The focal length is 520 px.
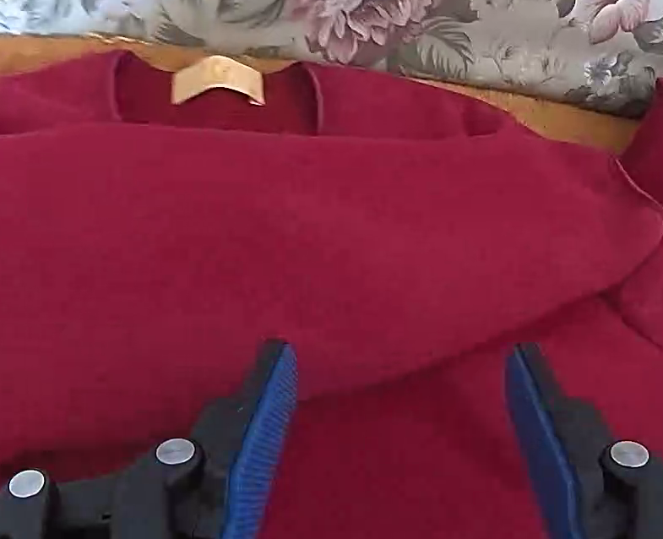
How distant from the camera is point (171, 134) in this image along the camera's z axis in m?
0.19

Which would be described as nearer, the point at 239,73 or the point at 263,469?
the point at 263,469

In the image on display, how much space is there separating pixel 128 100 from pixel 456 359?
7.14 inches

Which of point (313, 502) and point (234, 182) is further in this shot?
point (234, 182)

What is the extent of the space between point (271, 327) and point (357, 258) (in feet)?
0.13

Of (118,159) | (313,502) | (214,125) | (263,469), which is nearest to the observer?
(263,469)

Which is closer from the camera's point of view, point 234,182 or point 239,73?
point 234,182

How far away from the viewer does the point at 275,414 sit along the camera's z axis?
0.331ft

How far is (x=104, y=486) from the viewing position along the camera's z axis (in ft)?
0.26

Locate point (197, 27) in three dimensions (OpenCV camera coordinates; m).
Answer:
(-0.076, -0.129, 0.255)

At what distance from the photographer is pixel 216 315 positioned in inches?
6.22

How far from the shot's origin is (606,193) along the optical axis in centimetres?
22.2

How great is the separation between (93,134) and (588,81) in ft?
0.97

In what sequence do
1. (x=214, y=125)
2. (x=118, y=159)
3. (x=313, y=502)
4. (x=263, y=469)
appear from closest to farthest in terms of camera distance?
(x=263, y=469) < (x=313, y=502) < (x=118, y=159) < (x=214, y=125)

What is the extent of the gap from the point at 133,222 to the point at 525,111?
242 millimetres

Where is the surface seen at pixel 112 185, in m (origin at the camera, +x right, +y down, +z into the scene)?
(-0.079, -0.028, 0.173)

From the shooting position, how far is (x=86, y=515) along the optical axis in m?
0.07

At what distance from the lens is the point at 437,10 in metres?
0.26

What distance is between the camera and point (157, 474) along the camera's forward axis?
74 millimetres

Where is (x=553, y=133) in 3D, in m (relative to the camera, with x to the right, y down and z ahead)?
(0.136, -0.084, 0.293)

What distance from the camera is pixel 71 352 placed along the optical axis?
0.14 meters

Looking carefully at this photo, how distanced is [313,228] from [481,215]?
69 millimetres

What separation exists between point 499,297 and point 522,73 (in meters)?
0.18
